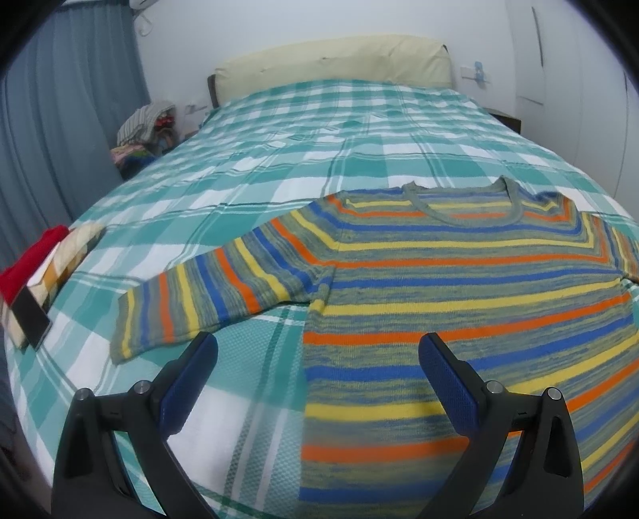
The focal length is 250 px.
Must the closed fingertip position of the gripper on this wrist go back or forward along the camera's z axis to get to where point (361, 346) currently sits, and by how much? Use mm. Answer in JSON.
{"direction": "forward", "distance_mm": 33}

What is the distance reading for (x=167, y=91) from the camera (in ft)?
4.95

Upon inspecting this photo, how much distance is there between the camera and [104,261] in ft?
1.07

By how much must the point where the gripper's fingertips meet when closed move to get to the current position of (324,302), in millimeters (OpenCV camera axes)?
(7, -4, 64)

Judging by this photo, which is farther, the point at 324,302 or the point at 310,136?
the point at 310,136

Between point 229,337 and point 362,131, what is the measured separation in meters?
0.69

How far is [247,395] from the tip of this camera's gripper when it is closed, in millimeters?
74

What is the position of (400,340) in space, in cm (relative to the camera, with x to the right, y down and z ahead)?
(5.9, 5.4, 16.2)

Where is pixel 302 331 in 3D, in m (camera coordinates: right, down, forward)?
(-0.011, 0.053, 0.186)

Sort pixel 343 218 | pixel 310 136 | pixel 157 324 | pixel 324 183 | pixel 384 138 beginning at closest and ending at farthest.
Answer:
pixel 157 324
pixel 343 218
pixel 324 183
pixel 384 138
pixel 310 136

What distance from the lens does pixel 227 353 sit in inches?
6.80

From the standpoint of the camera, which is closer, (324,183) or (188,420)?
(188,420)

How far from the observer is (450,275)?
0.20 m

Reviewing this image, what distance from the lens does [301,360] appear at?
0.545ft

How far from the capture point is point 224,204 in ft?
1.22

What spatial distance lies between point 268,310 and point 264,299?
0.036ft

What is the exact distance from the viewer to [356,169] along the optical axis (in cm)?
38.9

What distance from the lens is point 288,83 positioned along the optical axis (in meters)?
1.26

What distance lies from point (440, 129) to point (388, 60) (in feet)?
3.23

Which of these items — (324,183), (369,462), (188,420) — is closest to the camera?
(369,462)

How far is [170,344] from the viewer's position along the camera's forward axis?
0.598 feet

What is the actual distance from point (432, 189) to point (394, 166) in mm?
100

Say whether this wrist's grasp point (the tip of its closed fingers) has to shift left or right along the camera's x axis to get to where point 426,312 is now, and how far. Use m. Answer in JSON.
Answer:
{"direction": "right", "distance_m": 0.085}

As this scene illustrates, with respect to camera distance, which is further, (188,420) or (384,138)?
(384,138)

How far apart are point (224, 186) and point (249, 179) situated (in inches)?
2.19

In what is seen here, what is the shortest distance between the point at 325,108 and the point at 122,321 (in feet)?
4.11

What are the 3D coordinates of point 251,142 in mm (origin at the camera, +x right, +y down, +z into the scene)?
(-230, -430, 773)
